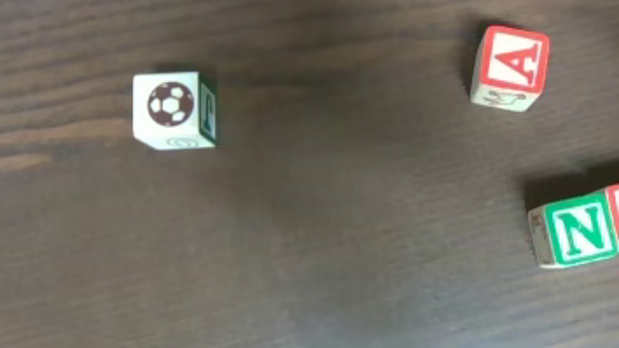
I'd like the distance from the camera to the surface at (315,76).
a: 15.7cm
b: 29.7cm
c: 8.3cm
d: 4.4cm
-> b: 29.7cm
How far does the surface at (343,340) lie from the point of view of this shot?
a: 39.2cm
b: 27.3cm
c: 80.9cm
d: 56.3cm
-> b: 27.3cm
i need the depth for the surface at (32,21)
a: 32.1cm
b: 101.3cm
c: 57.0cm
-> a: 32.1cm
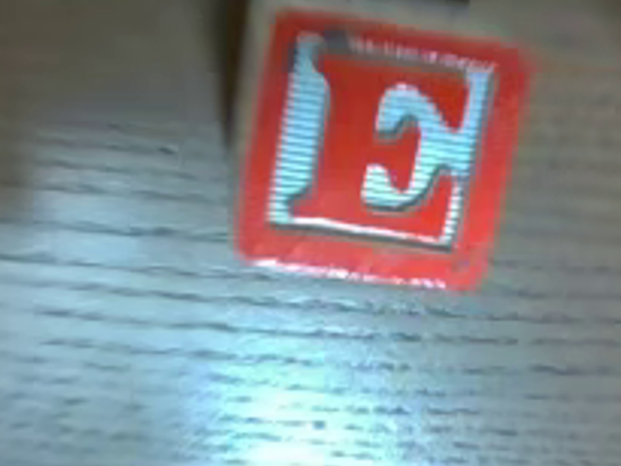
I'd like the distance from the camera to the surface at (25,1).
a: 28.9cm
b: 14.3cm
c: 58.3cm
-> b: 14.3cm
How far does the surface at (104,31) lie from the point of view of this shot?
a: 14.5cm
b: 8.8cm
c: 5.4cm
-> a: 14.5cm
i need the depth for the surface at (234,65)
a: 14.8cm
b: 30.9cm
-> a: 14.8cm
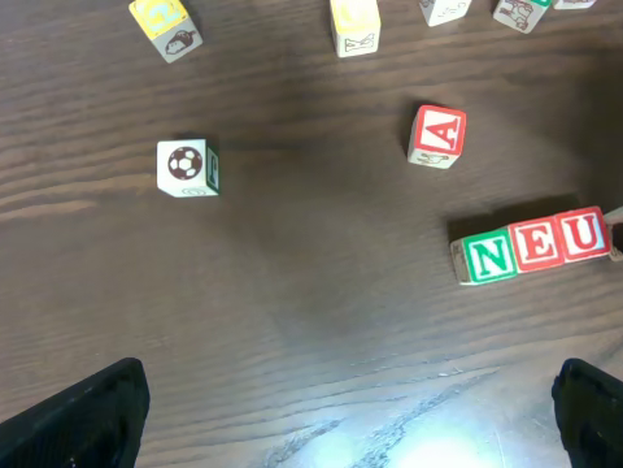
I'd like the distance from the camera to the surface at (395,121).
a: 7.9cm
b: 29.1cm
c: 12.2cm
d: 18.8cm
-> b: 29.1cm
How far does the surface at (83,150) lie from the point of view of this shot?
a: 58.3cm
b: 30.4cm
c: 111.7cm
-> b: 30.4cm
i need the depth for the surface at (216,150)
a: 20.6cm
b: 29.7cm
-> b: 29.7cm
